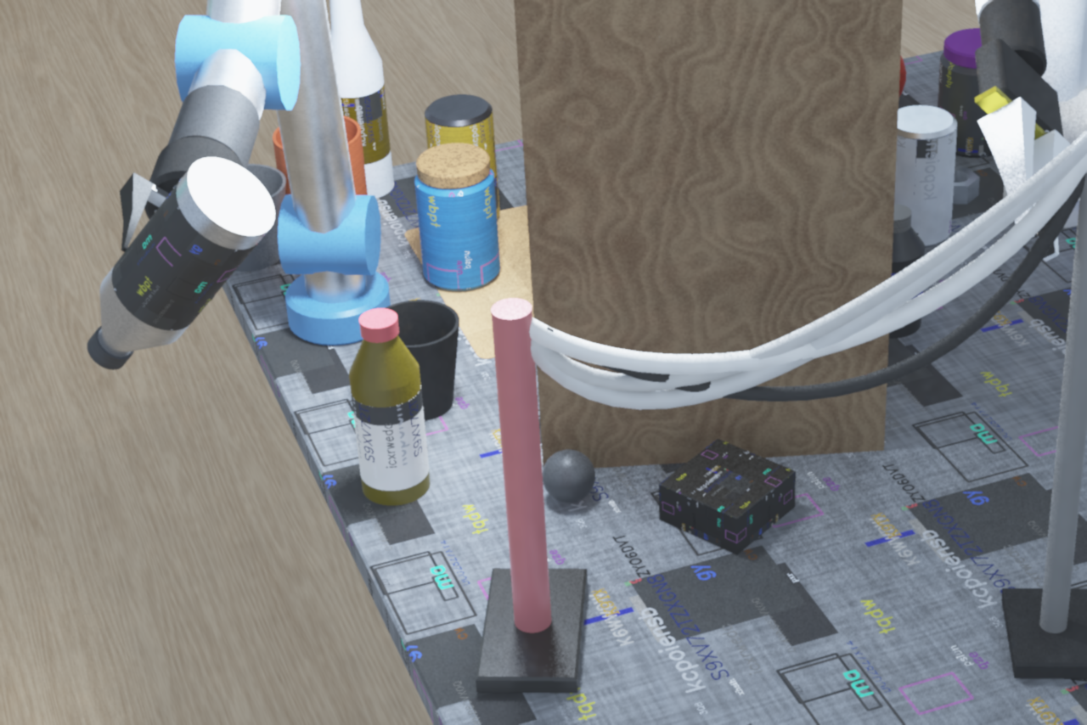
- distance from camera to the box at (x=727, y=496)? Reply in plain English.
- Close to 1.68 meters.
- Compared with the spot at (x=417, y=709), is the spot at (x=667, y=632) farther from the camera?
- no
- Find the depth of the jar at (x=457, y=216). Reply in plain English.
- The depth is 1.98 meters.
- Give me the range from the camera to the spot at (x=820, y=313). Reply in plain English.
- Looks like 1.71 meters.
